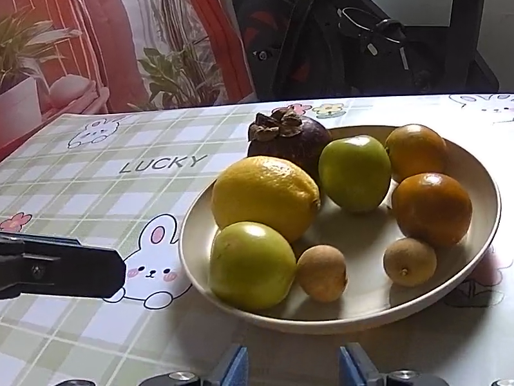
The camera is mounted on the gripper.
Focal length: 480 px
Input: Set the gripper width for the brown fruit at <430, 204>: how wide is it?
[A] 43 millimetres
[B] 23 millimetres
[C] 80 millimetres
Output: A
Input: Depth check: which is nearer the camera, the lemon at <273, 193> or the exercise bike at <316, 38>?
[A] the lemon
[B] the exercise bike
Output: A
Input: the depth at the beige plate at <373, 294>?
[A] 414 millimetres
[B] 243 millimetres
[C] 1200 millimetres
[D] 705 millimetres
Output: B
